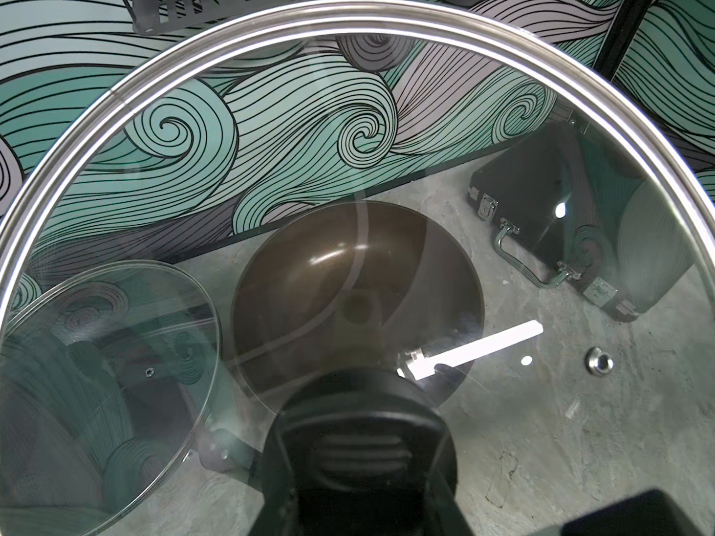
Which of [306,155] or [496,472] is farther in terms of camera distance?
[306,155]

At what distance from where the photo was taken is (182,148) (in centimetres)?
49.6

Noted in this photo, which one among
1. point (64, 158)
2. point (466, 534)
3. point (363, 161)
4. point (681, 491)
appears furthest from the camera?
point (363, 161)

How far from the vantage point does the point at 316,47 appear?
47.1cm

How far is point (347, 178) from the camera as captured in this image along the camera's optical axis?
637 millimetres

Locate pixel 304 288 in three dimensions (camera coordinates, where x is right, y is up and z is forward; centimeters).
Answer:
(-7.3, -2.8, 45.7)

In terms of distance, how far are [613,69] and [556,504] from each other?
0.72m

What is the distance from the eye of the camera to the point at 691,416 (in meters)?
0.38

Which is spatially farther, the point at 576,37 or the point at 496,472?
the point at 576,37

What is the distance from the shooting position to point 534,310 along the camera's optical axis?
0.47 meters

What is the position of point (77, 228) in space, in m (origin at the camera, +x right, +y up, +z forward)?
(-0.440, 0.057, 0.522)

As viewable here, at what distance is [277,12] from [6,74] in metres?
0.44

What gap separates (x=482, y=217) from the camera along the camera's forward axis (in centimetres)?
56.9

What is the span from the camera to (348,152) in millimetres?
599

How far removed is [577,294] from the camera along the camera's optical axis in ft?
1.58

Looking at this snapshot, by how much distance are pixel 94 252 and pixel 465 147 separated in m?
0.71

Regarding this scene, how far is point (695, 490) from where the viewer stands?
0.34 meters

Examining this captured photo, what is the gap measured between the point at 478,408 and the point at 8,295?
16.91 inches

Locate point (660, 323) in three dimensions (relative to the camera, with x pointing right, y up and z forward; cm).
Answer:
(42.1, -7.2, 44.7)

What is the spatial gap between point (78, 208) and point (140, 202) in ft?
0.27

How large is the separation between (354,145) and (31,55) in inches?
16.38

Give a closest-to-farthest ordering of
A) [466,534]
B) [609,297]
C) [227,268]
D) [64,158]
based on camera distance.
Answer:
1. [466,534]
2. [64,158]
3. [609,297]
4. [227,268]

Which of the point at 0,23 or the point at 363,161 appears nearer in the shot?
the point at 0,23
